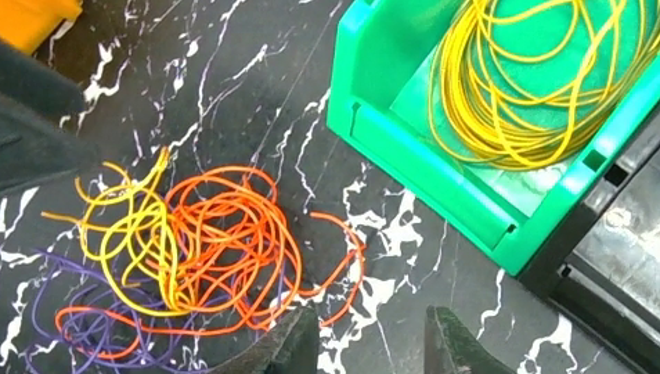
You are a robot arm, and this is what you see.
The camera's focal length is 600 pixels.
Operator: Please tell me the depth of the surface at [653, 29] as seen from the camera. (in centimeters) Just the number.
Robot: 27.1
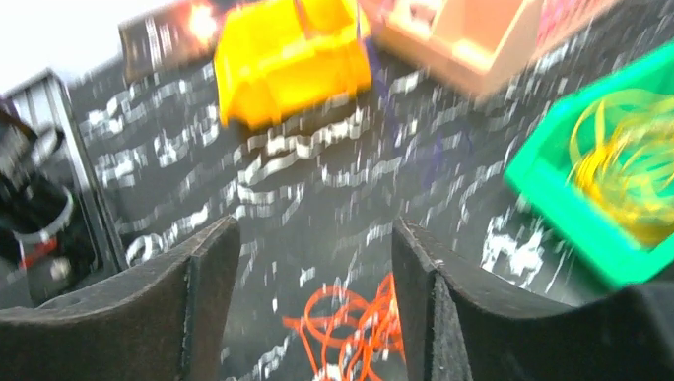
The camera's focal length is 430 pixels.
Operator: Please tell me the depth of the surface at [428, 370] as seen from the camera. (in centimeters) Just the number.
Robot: 9.4
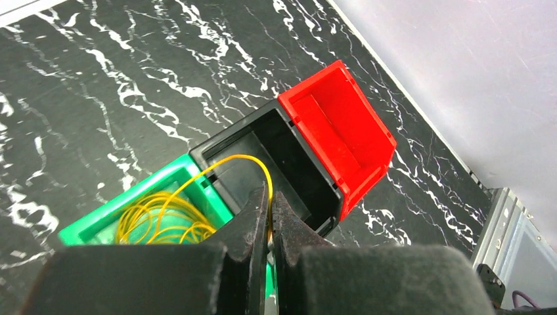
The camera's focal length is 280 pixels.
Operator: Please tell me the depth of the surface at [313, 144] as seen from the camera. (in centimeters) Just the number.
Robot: 33.1
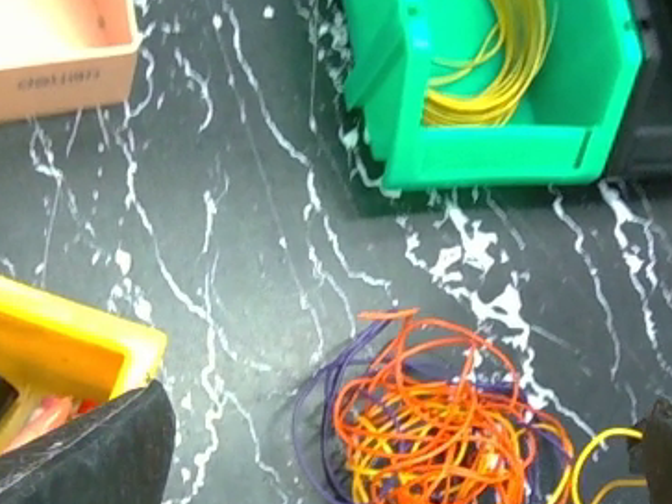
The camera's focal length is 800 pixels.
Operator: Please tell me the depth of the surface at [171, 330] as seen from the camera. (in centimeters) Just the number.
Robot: 34.0
